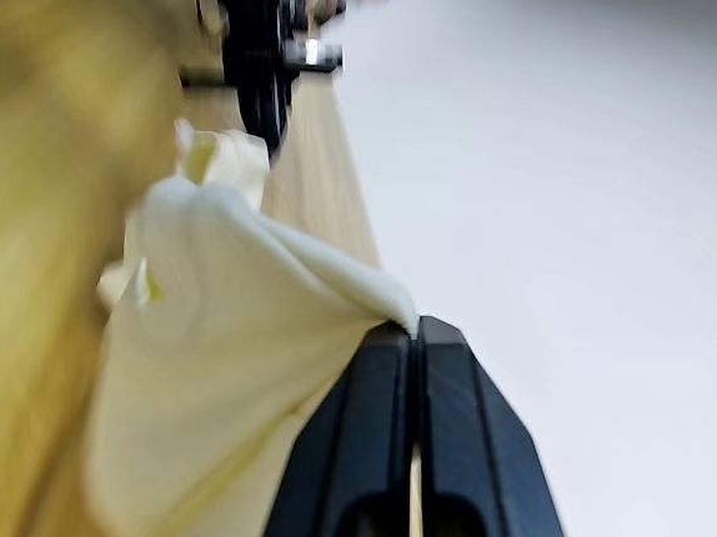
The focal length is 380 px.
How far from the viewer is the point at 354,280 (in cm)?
9.2

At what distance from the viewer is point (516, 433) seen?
59 millimetres

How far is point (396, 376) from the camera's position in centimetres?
6.9

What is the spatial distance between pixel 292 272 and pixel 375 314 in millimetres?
25

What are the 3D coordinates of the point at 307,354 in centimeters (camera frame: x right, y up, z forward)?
(-1.4, -2.4, 10.5)

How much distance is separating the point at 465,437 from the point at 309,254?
0.193 ft

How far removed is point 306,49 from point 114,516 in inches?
13.01

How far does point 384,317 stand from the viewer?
0.089 meters

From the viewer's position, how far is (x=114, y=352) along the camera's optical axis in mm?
170

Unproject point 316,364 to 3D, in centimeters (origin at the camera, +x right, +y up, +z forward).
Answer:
(-1.1, -2.6, 10.3)

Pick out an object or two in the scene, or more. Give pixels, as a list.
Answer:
- T-shirt [210,376]

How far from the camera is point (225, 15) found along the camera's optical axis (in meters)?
0.304

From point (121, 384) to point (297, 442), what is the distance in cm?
14.1

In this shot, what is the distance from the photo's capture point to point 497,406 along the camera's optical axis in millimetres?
62

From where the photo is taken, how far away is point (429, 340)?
7.5 cm
